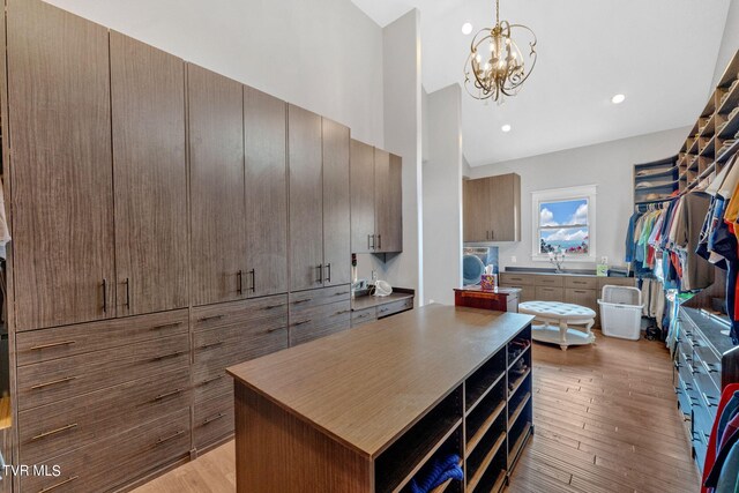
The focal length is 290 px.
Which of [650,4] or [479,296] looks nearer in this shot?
[479,296]

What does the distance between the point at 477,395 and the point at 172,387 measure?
5.86 feet

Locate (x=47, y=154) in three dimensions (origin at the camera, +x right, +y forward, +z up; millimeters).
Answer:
(-1551, 1409, 445)

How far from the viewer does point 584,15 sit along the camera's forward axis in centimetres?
330

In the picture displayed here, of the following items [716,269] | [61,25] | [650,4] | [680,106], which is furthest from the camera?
[680,106]

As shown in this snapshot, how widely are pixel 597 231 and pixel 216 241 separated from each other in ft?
19.1

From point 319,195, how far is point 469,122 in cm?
371

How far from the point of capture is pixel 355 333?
5.86 ft

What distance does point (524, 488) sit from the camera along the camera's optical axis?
1.66m

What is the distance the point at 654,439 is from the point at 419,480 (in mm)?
2152

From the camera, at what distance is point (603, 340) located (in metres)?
4.23

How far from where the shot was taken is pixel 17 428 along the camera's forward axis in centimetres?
132

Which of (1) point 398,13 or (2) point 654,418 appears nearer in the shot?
(2) point 654,418

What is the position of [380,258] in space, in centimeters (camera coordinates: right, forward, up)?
(15, 398, -16)

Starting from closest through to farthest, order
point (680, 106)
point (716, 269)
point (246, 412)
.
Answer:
point (246, 412) → point (716, 269) → point (680, 106)

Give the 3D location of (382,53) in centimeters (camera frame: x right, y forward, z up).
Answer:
(18, 402, 265)

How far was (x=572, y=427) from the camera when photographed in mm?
2229

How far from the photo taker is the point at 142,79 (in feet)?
5.61

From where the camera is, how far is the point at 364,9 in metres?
3.71

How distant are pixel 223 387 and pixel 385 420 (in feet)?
5.39

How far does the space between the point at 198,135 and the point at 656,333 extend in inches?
236

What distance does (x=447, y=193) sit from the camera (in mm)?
4742

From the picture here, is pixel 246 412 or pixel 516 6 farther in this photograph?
pixel 516 6
